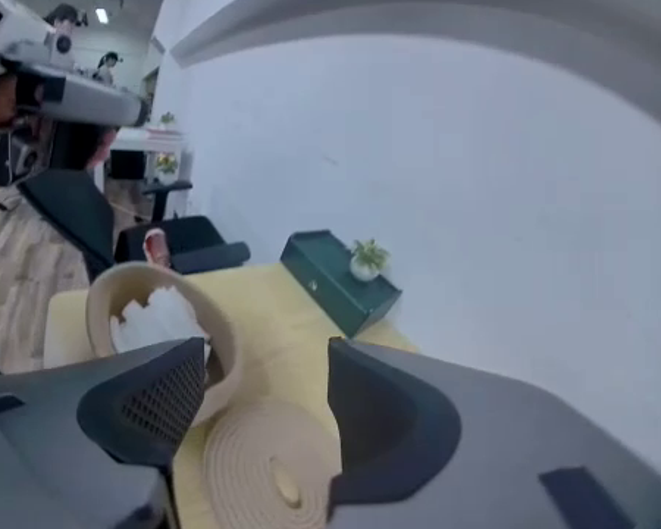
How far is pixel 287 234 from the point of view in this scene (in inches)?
27.57

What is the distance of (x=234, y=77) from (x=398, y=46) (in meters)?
0.809

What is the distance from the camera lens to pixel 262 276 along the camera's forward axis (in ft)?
1.498

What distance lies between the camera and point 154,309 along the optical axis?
22.6 centimetres

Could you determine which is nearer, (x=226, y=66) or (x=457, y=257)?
(x=457, y=257)

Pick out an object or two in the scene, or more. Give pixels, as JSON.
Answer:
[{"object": "small raised knob", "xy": [282, 484]}]

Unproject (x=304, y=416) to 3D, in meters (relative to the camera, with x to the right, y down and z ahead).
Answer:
(-0.025, 0.205, 0.277)

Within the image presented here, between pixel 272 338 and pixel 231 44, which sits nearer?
pixel 272 338

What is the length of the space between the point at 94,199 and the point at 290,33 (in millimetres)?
902

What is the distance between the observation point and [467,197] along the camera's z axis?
37.7 cm

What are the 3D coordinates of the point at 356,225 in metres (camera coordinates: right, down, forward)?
(0.063, -0.092, 0.537)

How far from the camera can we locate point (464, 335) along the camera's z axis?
41.8 cm

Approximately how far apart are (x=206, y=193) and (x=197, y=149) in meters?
0.336

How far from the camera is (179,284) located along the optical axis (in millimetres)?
252

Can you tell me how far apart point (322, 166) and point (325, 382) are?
1.654 ft

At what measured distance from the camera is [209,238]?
88.7cm

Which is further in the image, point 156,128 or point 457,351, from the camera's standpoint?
point 156,128

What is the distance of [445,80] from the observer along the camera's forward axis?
0.339m
